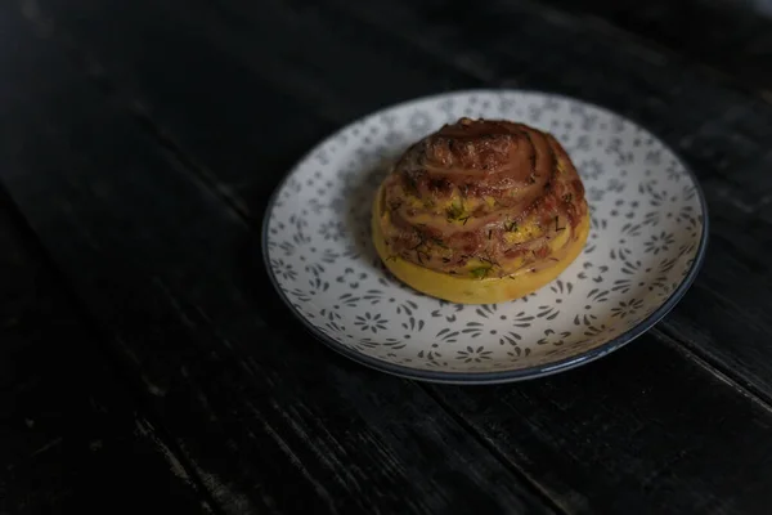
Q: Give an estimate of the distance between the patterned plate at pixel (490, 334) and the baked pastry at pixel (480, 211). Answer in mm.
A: 50
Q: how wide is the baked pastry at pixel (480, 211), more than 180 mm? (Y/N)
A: N
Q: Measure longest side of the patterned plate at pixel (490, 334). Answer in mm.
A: 192
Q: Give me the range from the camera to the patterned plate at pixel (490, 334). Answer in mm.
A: 482
